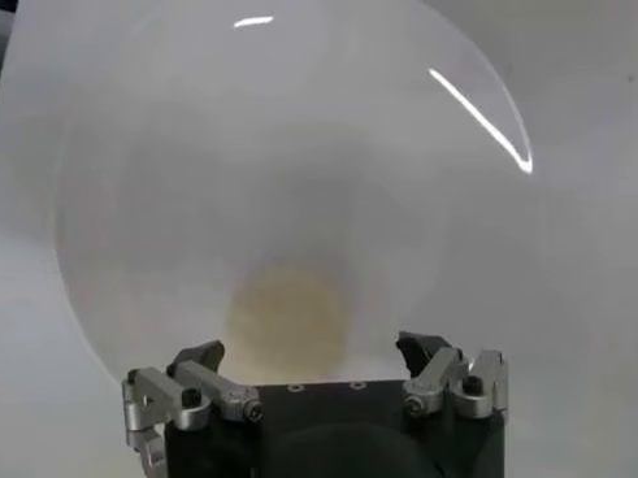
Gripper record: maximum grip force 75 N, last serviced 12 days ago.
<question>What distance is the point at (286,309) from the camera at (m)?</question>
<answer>0.283m</answer>
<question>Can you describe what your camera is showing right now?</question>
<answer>My gripper is over a large, shiny, pale round surface that looks like a plate, with a blurry beige round patch near the gripper and a light grey background.</answer>
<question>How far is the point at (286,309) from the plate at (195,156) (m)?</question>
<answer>0.118m</answer>
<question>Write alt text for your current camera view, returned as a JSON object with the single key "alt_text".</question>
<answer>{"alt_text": "A black and silver robot gripper above a glossy, pale round surface with a blurry beige circular patch."}</answer>
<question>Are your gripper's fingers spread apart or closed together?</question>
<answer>They are spread apart.</answer>
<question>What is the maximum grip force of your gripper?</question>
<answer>75 N</answer>
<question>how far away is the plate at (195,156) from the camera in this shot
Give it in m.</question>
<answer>0.279m</answer>
